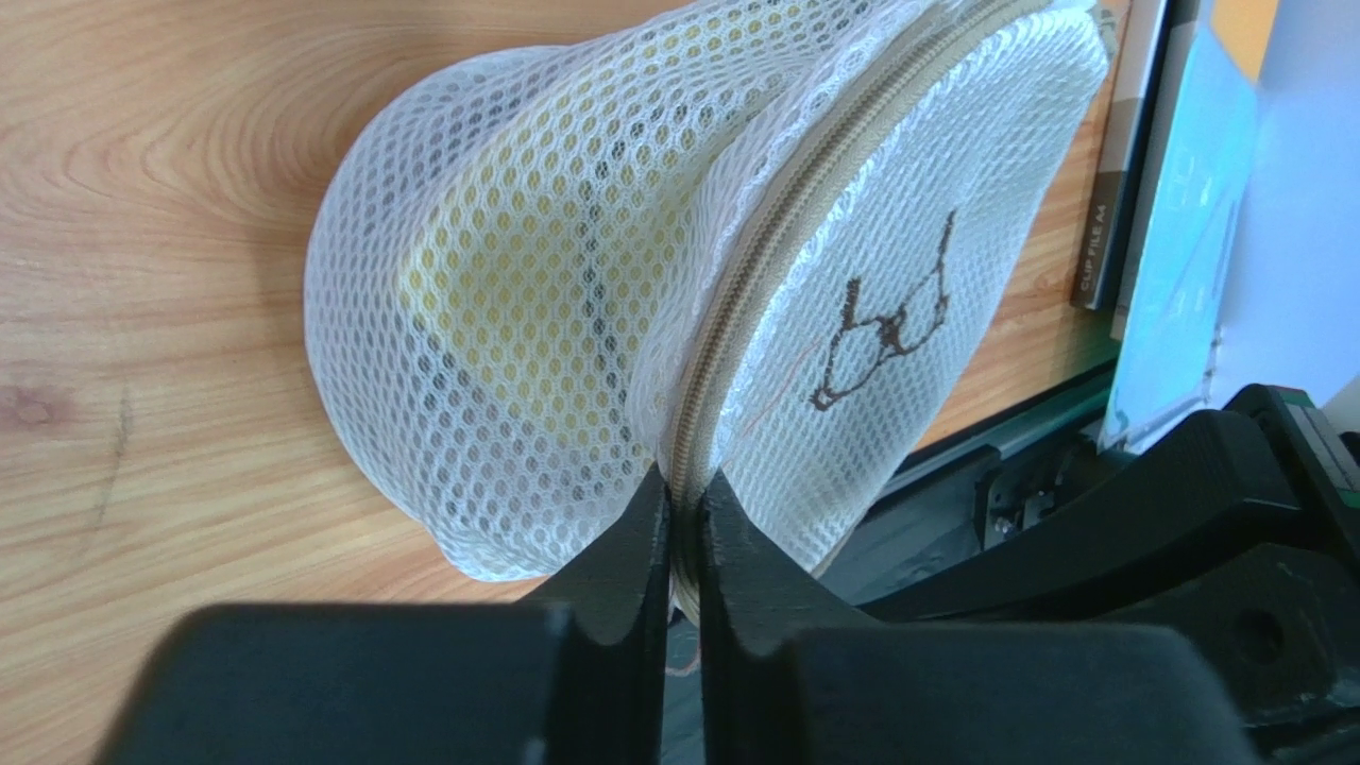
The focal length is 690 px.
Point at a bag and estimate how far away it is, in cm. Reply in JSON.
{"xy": [673, 224], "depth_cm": 12.8}
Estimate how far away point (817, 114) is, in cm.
10.4
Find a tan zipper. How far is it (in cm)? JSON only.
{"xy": [928, 49], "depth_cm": 10.5}
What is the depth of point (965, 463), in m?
0.412
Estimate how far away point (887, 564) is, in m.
0.383
